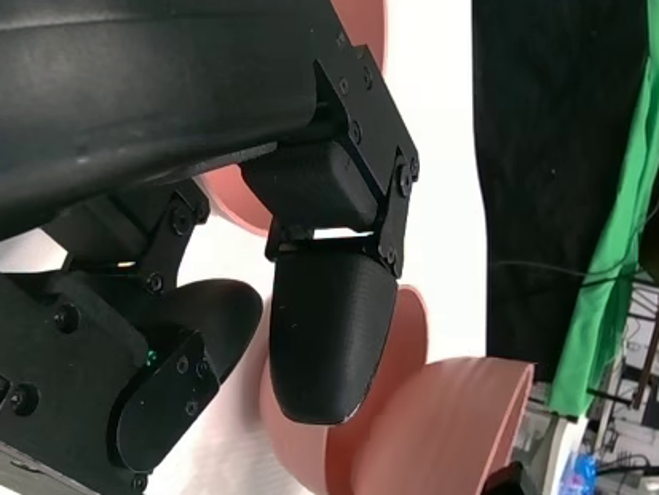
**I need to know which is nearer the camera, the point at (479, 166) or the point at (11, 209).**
the point at (11, 209)

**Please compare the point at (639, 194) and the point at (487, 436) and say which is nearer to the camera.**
the point at (487, 436)

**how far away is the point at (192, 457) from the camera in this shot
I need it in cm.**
28.0 cm

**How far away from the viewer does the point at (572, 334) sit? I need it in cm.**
101.8 cm

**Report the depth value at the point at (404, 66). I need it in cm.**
39.7 cm

